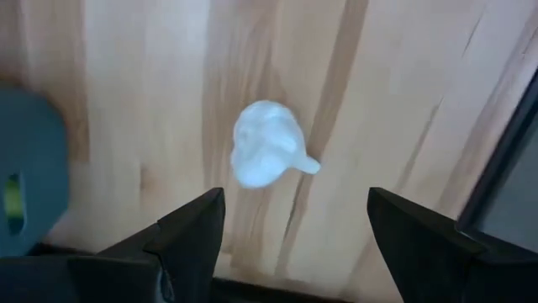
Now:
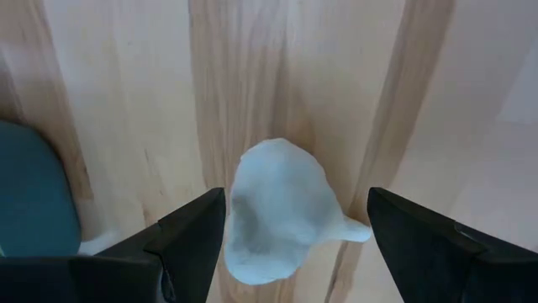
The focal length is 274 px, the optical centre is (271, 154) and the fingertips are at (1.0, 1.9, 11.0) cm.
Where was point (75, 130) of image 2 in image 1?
[86, 97]
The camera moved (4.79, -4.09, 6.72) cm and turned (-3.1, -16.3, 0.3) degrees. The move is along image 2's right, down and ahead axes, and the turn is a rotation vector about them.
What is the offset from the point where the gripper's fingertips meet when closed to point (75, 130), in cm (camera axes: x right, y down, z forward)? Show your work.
Same point in image 1: (86, 97)
Lens distortion: small
With the camera's turn undone = (86, 97) rotated by (3.1, 16.3, -0.3) degrees = (182, 90)
Disparity in x = 182 - 75 = 107 px
Pixels from centre = 182 - 271 = -89 px
Depth = (focal length × move right - pixels from centre × move ahead) / disparity = (274 × 4.79 - (-89) × 6.72) / 107 = (1312.46 - (-598.08)) / 107 = 1910.54 / 107 = 17.9 cm
Right of the camera ≈ -13.0 cm
Down from the camera ≈ -1.6 cm
From the fingertips = (right, down, depth) - fingertips = (-13.0, -1.6, 17.9) - (1.0, 1.9, 11.0) = (-14.0, -3.5, 6.9) cm
Would the fingertips close on that exact spot? no
